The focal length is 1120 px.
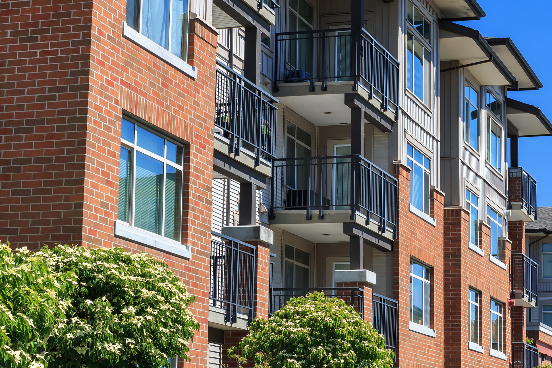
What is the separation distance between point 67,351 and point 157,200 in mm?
5034

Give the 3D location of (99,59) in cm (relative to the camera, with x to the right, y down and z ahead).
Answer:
(-242, -172, 1542)

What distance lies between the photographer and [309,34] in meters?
26.9

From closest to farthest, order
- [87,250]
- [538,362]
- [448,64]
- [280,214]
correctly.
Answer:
[87,250], [280,214], [448,64], [538,362]

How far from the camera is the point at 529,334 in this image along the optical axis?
1839 inches

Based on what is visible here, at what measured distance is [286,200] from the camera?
2661 cm

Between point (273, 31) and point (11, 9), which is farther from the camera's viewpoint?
point (273, 31)

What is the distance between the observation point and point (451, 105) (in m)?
34.3

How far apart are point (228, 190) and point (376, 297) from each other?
16.9 ft

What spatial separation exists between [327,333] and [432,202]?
12.8 meters

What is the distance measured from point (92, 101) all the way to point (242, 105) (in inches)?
271

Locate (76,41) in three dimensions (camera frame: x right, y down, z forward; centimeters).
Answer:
(-272, -194, 1532)

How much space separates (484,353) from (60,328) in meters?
24.8

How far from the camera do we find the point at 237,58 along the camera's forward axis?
82.0ft

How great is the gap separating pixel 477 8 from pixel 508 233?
44.5 feet

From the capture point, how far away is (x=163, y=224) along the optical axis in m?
17.2

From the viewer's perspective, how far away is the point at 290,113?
1097 inches

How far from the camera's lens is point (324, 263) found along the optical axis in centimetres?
2907

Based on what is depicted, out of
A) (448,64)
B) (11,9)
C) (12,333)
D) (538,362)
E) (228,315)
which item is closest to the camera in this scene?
(12,333)

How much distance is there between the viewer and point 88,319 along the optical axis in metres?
12.6

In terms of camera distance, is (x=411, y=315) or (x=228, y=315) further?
(x=411, y=315)

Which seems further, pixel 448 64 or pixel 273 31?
pixel 448 64

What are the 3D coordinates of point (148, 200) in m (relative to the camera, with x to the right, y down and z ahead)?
(-1.92, 0.25, 16.84)
